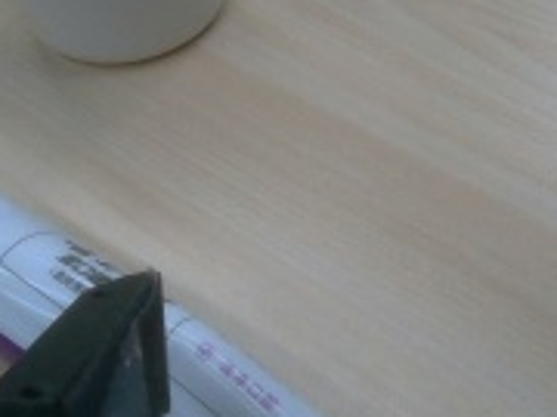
Tell me the distance between the camera and the spot at (x=329, y=199). Give it in cm. Round it.
Answer:
~19 cm.
How far from the camera would you say the toothpaste tube at (x=208, y=409) is? Give it in cm. Round it.
Answer:
~12 cm.
I want to know how far the spot at (x=317, y=322) is from the camera. Give it in cm. Round it.
Answer:
~16 cm.
the spot at (x=196, y=32) vs the spot at (x=496, y=335), which is further away
Answer:
The spot at (x=196, y=32).
